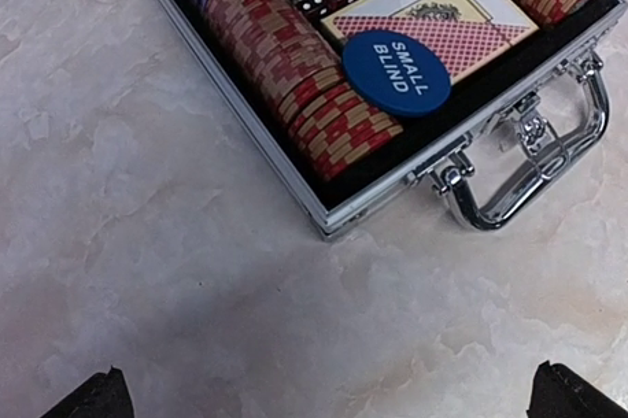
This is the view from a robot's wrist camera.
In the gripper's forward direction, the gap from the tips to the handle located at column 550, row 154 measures 4.8 in.
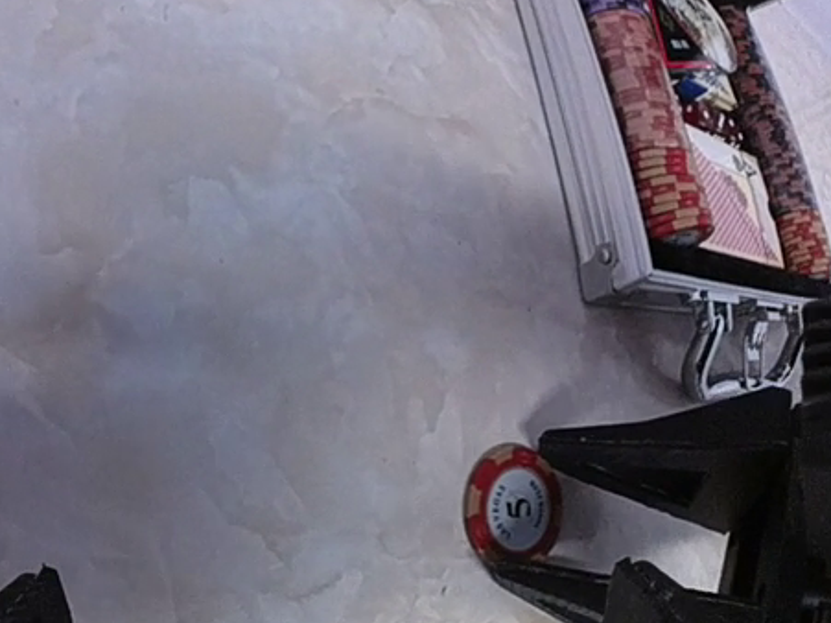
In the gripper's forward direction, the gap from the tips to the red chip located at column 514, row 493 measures 3.1 in.
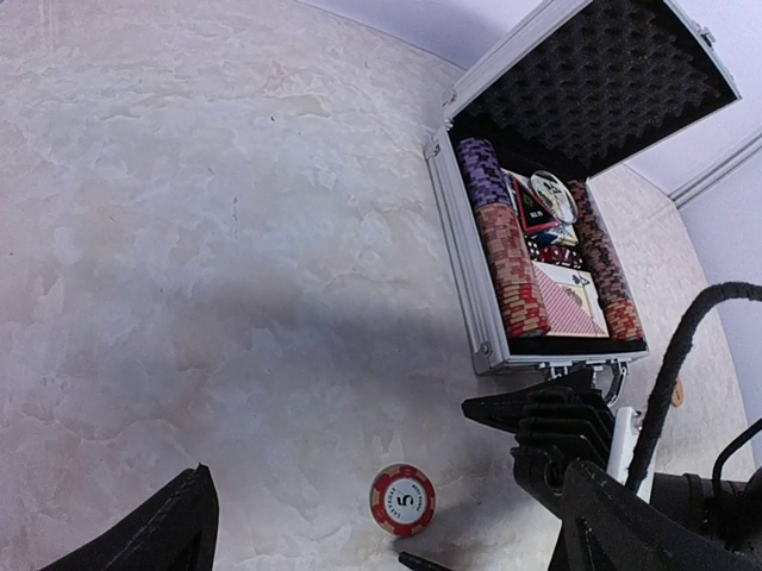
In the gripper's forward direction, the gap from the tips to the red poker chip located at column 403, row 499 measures 3.0 in.
